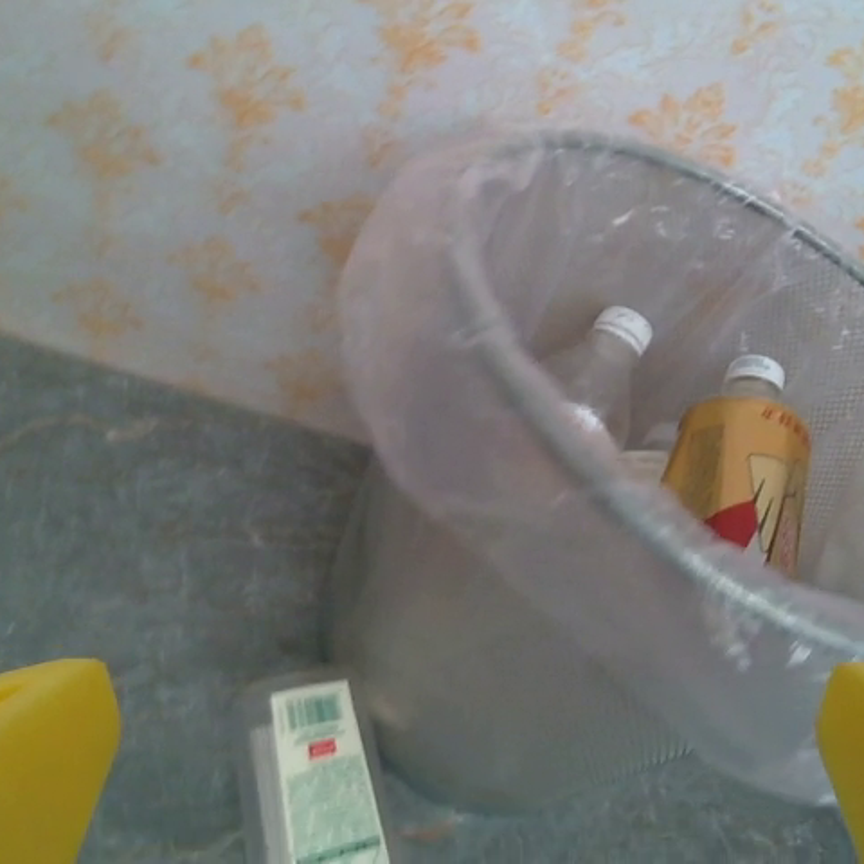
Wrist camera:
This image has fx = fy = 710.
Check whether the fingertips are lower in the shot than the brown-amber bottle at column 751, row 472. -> yes
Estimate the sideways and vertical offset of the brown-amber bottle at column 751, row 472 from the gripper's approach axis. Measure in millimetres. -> right 129; down 83
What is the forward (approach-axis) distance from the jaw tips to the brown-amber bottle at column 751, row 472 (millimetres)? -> 213
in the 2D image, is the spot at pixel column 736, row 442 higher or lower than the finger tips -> higher
